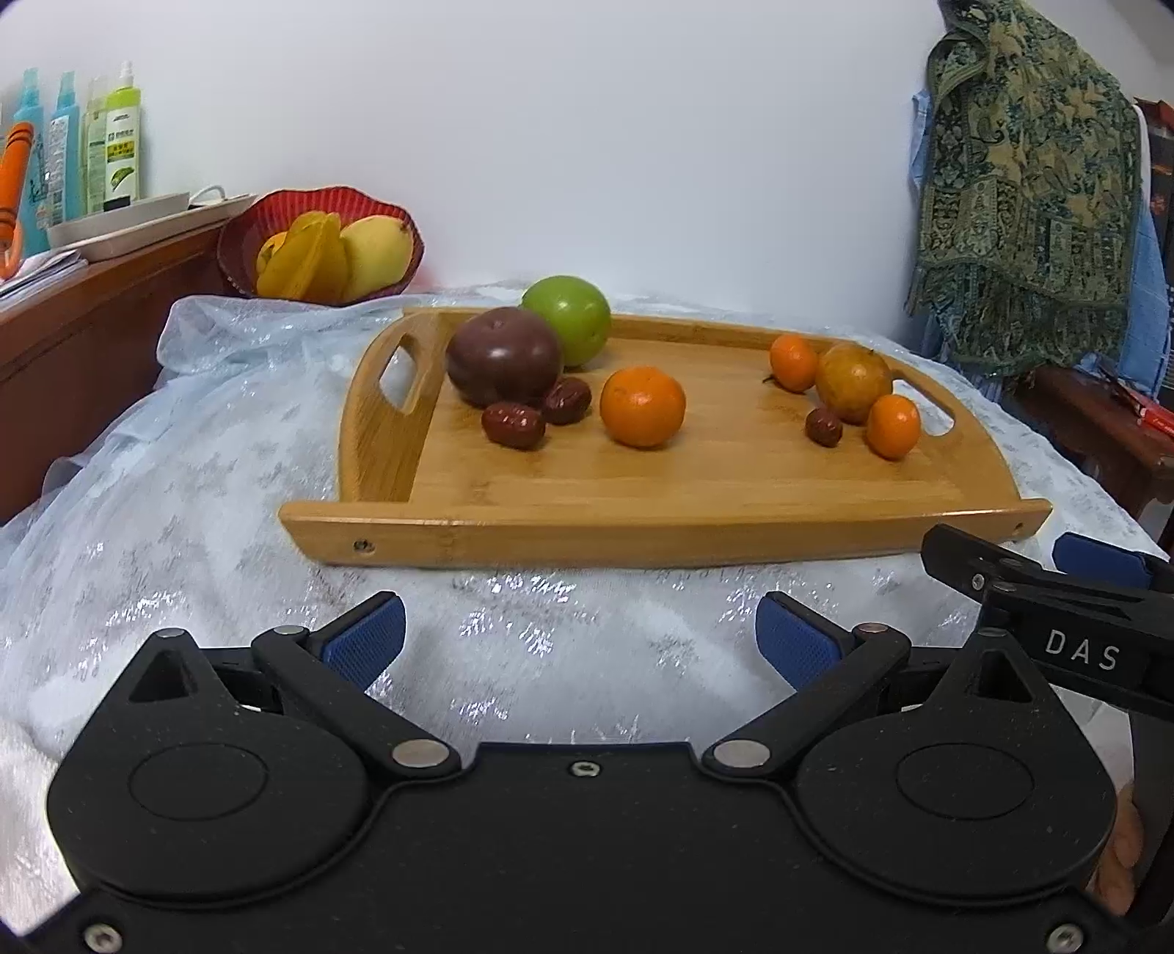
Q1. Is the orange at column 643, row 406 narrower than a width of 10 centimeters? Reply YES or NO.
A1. YES

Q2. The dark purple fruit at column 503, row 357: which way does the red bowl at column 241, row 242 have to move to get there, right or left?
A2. right

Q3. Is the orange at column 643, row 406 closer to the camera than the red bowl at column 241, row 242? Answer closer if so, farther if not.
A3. closer

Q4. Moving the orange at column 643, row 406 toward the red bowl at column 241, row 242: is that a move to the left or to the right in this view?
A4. left

